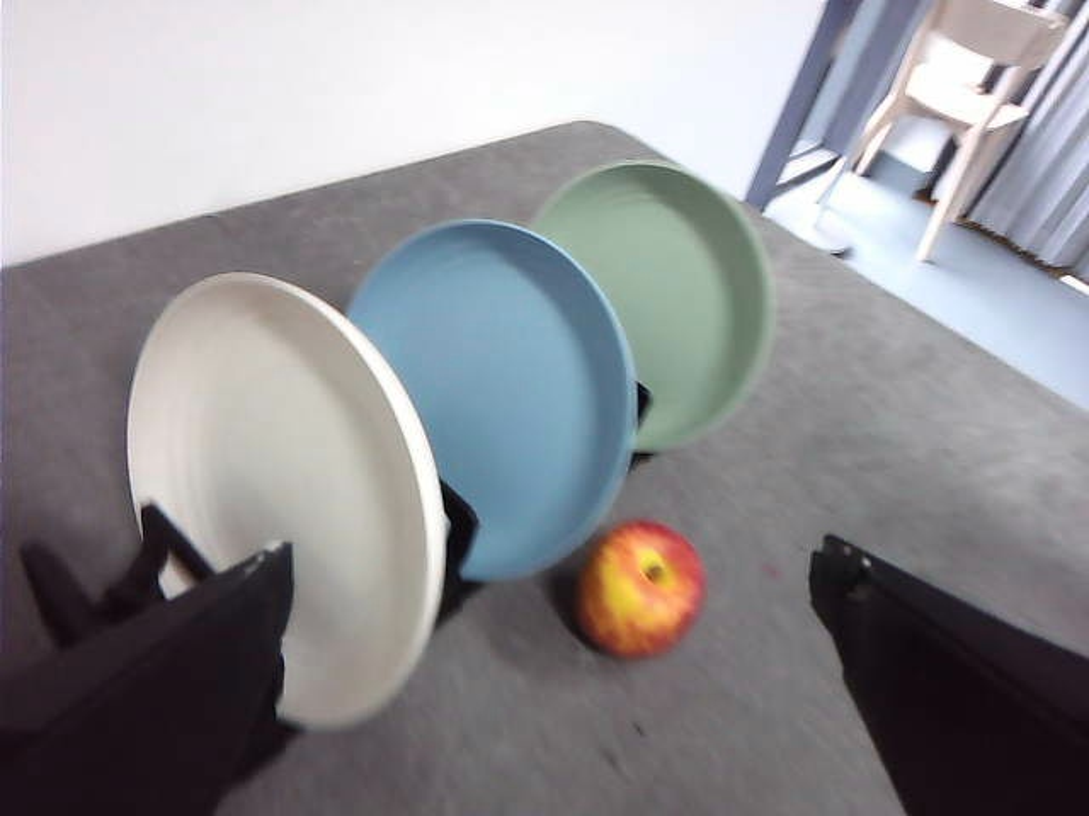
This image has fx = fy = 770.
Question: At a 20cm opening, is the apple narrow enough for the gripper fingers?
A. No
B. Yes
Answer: B

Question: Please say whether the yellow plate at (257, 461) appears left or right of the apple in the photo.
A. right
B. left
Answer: B

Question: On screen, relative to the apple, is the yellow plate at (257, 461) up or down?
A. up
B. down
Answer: A

